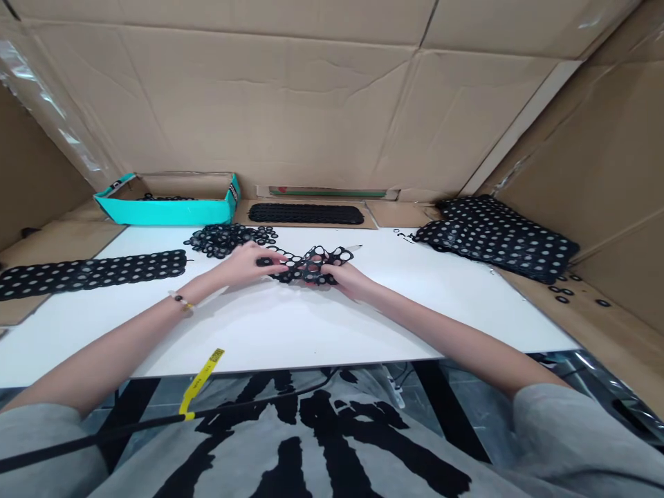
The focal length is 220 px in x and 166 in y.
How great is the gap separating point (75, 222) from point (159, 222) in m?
0.214

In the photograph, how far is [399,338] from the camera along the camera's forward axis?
14.37 inches

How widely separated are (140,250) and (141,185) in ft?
1.015

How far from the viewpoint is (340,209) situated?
26.30 inches

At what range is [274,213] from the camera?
601 millimetres

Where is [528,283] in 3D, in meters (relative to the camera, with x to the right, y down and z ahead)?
(0.402, 0.095, 0.526)

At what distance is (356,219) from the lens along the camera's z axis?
640 mm

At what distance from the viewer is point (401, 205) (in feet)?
2.560

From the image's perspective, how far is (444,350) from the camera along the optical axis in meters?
0.340

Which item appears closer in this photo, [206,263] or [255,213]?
[206,263]

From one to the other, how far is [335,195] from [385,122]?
0.317 m

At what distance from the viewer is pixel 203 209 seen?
479mm

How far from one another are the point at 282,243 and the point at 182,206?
0.254 m

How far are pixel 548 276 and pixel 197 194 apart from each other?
0.913 meters

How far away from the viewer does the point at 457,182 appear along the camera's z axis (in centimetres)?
76.6

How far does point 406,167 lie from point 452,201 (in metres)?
0.211

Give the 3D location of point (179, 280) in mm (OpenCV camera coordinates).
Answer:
(-289, 81, 387)

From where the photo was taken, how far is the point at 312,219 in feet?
2.008

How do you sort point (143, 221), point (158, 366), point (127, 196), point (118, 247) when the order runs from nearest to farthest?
point (158, 366) → point (118, 247) → point (143, 221) → point (127, 196)

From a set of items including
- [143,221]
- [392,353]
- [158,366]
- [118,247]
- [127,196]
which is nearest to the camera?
[158,366]

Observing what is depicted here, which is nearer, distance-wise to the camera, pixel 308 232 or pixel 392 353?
pixel 392 353

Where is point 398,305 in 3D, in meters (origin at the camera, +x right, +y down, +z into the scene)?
(0.098, 0.113, 0.354)
